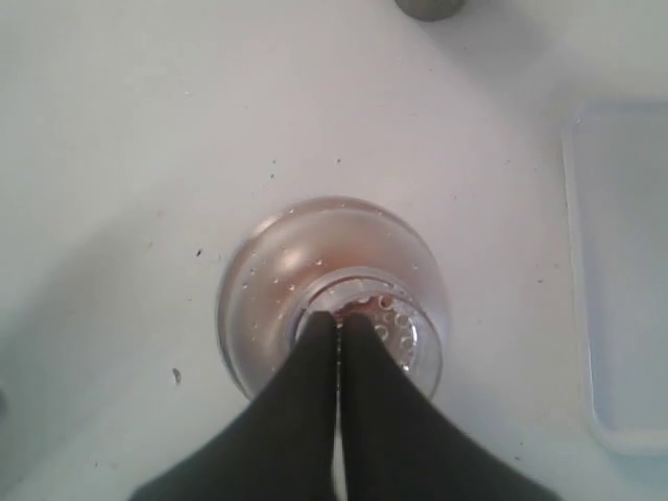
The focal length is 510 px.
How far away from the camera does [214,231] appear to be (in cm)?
35.7

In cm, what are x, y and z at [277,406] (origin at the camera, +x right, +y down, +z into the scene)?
(-0.8, 2.7, 7.7)

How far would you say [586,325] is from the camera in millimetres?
338

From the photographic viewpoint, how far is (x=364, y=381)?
85mm

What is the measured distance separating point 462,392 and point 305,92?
0.233 m

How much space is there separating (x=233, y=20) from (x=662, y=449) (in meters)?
0.411

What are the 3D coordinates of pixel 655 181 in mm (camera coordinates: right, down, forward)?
(219, -32, 352)

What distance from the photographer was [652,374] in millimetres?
333

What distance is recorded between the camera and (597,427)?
1.076 feet

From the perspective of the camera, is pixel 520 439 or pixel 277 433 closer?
pixel 277 433

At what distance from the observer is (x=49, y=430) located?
336 millimetres

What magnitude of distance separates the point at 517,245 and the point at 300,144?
16.5cm

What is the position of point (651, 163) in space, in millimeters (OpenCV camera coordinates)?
(218, -44, 355)

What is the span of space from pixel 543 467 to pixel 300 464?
1.054 ft

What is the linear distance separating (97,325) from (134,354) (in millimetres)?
32

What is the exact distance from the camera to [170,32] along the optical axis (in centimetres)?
38.4

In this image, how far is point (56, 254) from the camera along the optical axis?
35.7cm

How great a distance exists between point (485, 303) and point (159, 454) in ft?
0.766

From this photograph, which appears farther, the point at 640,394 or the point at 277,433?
the point at 640,394

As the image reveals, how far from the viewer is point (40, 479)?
331 millimetres

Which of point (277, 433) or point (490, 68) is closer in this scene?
point (277, 433)
